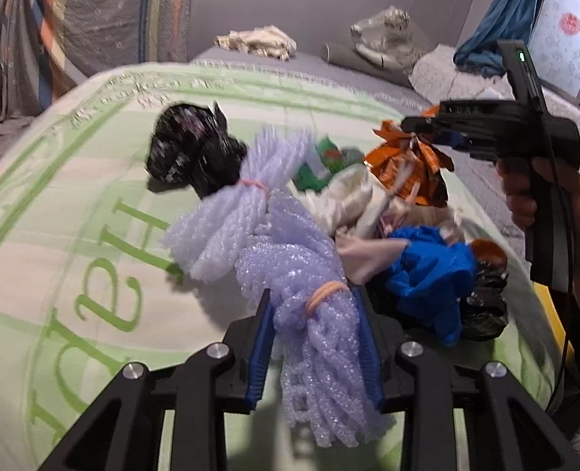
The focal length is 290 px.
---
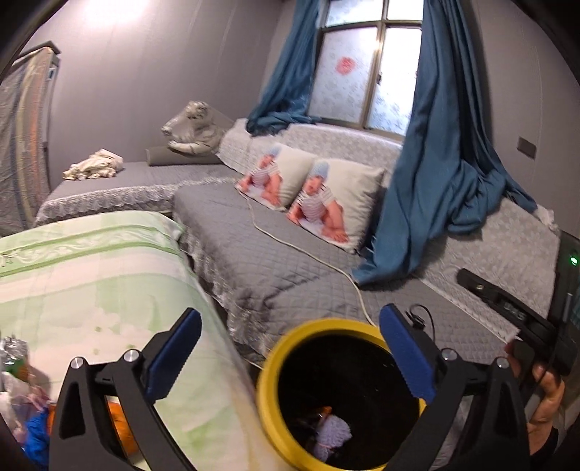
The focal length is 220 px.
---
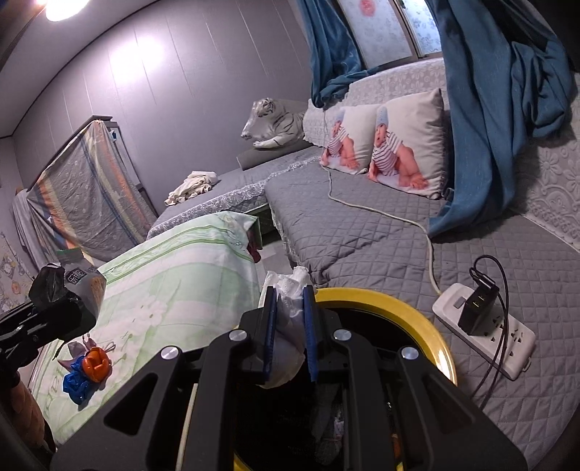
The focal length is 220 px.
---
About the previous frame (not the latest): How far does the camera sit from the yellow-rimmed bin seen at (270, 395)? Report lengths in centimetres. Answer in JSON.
{"answer_cm": 21.7}

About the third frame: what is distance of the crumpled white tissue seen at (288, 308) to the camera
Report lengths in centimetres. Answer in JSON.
{"answer_cm": 11.4}

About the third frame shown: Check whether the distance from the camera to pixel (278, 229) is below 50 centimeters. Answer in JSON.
{"answer": false}

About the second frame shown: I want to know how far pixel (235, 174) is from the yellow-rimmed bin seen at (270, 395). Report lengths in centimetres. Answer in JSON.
{"answer_cm": 166.1}

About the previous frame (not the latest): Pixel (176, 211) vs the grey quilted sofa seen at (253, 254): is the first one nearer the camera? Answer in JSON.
{"answer": false}

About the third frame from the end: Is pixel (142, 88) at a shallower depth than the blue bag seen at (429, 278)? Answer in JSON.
{"answer": false}

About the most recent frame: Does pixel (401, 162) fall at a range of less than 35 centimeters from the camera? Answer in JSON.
{"answer": false}

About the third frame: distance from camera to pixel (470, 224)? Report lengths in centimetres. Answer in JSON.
{"answer_cm": 40.7}

